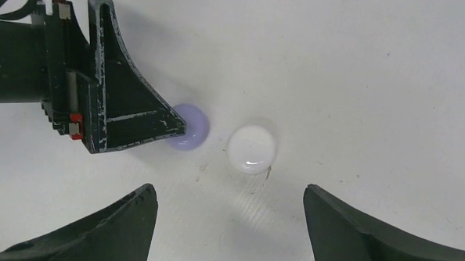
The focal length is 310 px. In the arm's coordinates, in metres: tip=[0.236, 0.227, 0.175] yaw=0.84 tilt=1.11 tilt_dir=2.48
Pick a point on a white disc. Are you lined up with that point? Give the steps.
White disc: at (252, 144)
Spot straight below the gripper: (256, 208)
Offset right in the picture ≈ -0.002 m
Offset up in the picture ≈ 0.060 m
Picture right, in the arm's axes = (cos(yaw), sin(yaw)) = (cos(0.84), sin(0.84)) = (0.667, 0.745)
Picture up, in the arm's axes = (-sin(yaw), cos(yaw)) = (-0.745, 0.667)
Move = offset right × picture right + offset up × picture up = -0.002 × (0.667, 0.745) + 0.060 × (-0.745, 0.667) = (-0.046, 0.039) m
Goal = tip + move = (0.236, 0.227) + (-0.046, 0.039) = (0.190, 0.266) m
Distance to move = √((-0.046)² + 0.039²) = 0.060 m
Lined up (within 0.02 m)? 0.060 ≥ 0.02, so no
